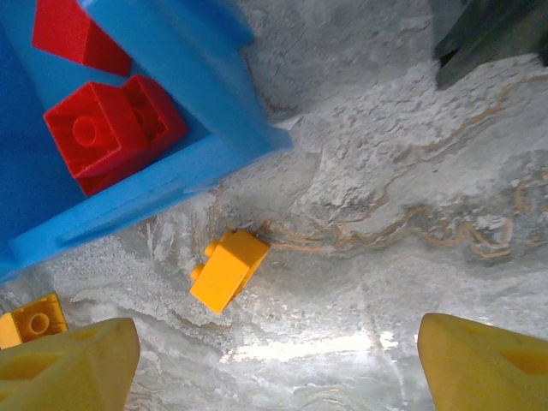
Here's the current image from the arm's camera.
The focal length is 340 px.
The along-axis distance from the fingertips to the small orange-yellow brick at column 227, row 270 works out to 60 millimeters.
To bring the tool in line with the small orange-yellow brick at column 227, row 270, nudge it left.
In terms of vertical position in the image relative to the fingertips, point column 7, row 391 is further down.
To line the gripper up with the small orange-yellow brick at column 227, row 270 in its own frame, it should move 23 millimeters to the left and 22 millimeters down.
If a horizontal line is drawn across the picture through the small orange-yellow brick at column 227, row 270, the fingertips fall below it.
